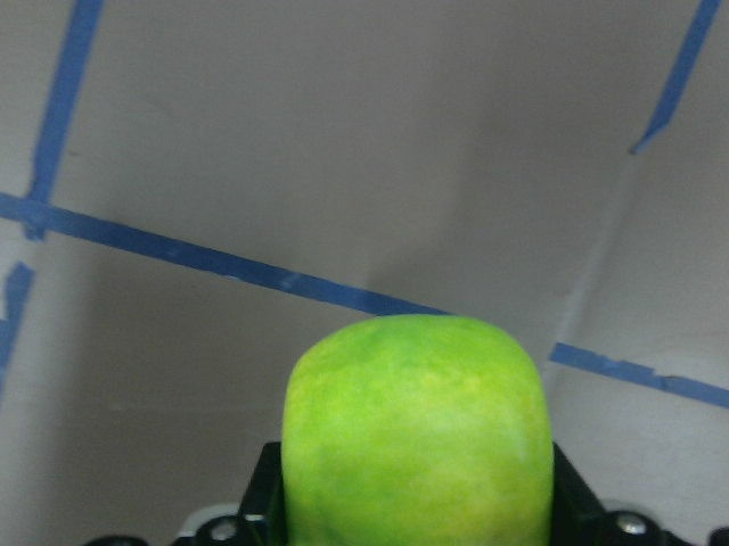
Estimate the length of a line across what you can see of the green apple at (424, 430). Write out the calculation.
True size ≈ 7.2 cm
Opposite edges: (283, 430), (549, 430)
Size in pixels = 549 - 283 = 266 px
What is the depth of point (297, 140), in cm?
21.4
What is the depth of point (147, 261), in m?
0.21
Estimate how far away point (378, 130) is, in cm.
21.9
